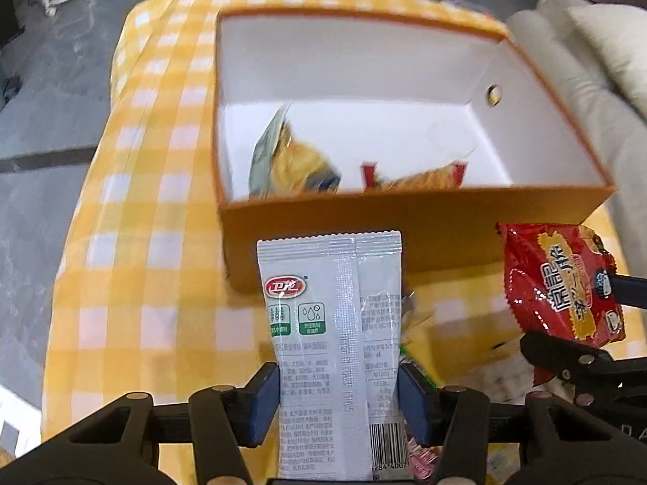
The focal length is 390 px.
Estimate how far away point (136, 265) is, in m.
0.270
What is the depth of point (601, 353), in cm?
14.1
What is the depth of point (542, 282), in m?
0.185
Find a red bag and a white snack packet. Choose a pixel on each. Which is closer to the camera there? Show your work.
Red bag: pixel (558, 268), depth ≈ 19.0 cm
White snack packet: pixel (331, 285), depth ≈ 14.9 cm
Compare the depths: 14.9 < 19.0
Closer to the camera: white snack packet
